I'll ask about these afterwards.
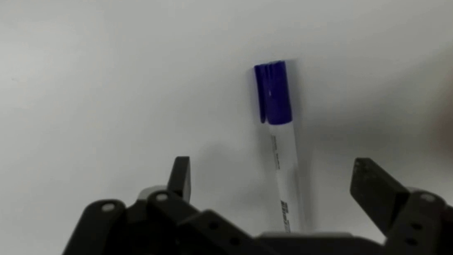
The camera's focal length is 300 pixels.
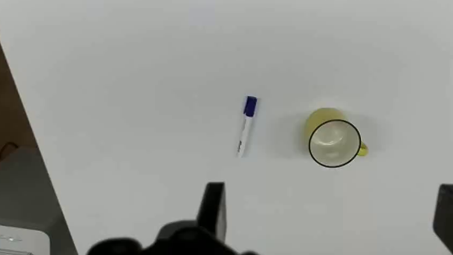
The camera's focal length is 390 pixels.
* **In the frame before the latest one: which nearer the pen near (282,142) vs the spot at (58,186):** The pen near (282,142).
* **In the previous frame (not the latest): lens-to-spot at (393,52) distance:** 18.7 cm.
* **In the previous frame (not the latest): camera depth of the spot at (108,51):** 19.5 cm.
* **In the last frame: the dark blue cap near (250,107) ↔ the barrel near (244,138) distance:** 6.7 cm.
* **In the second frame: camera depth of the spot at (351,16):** 69.6 cm.
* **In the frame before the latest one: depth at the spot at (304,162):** 21.2 cm.
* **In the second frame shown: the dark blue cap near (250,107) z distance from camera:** 76.3 cm.
